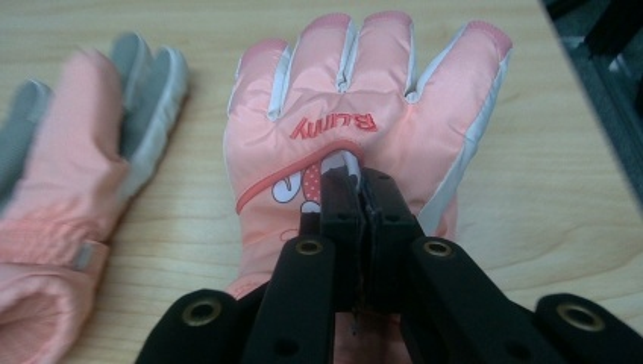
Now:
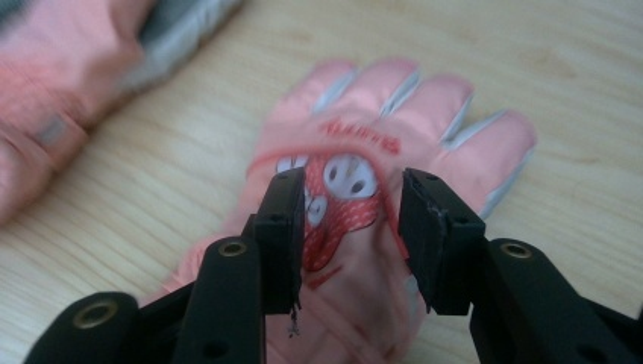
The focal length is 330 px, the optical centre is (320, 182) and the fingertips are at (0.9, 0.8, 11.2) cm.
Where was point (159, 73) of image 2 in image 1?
[147, 174]
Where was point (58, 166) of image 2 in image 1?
[97, 283]
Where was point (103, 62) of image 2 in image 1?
[104, 185]
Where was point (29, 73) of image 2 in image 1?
[54, 219]
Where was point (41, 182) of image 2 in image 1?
[92, 300]
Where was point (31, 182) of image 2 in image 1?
[86, 302]
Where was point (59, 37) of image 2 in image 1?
[64, 179]
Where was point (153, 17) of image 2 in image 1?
[125, 134]
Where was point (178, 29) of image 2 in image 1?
[148, 133]
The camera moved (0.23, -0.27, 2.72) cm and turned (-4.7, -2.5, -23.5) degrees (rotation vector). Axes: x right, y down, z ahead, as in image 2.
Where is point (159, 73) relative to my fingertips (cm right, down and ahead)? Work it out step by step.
Match in image 1: (147, 174)
Lens distortion: small
With the camera's turn undone = (147, 174) rotated by (4.7, 2.5, 23.5) degrees = (185, 83)
Parallax in x = 185 - 159 = 26 px
Pixels from centre = 185 - 320 = -135 px
Depth = (focal length × move right - pixels from centre × move ahead) / parallax = (330 × 0.23 - (-135) × 2.72) / 26 = (75.9 - (-367.2)) / 26 = 443.1 / 26 = 17.0 cm
Right of the camera = (x - centre x) × depth / focal length = (159 - 320) × 17.0 / 330 = -8.3 cm
Down from the camera = (y - centre y) × depth / focal length = (73 - 182) × 17.0 / 330 = -5.6 cm
From the fingertips = (right, down, depth) - fingertips = (-8.3, -5.6, 17.0) - (0.9, 0.8, 11.2) = (-9.2, -6.4, 5.8) cm
Would the fingertips close on that exact spot? no
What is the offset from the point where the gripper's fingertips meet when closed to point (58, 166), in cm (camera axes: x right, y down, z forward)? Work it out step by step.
Match in image 1: (97, 283)
Lens distortion: small
With the camera's turn undone = (97, 283) rotated by (4.7, 2.5, 23.5) degrees = (104, 163)
Parallax in x = 104 - 58 = 46 px
Pixels from centre = 104 - 320 = -216 px
Depth = (focal length × move right - pixels from centre × move ahead) / parallax = (330 × 0.23 - (-216) × 2.72) / 46 = (75.9 - (-587.52)) / 46 = 663.42 / 46 = 14.4 cm
Right of the camera ≈ -11.6 cm
Down from the camera ≈ -0.7 cm
From the fingertips = (right, down, depth) - fingertips = (-11.6, -0.7, 14.4) - (0.9, 0.8, 11.2) = (-12.5, -1.5, 3.2) cm
Would the fingertips close on that exact spot? no
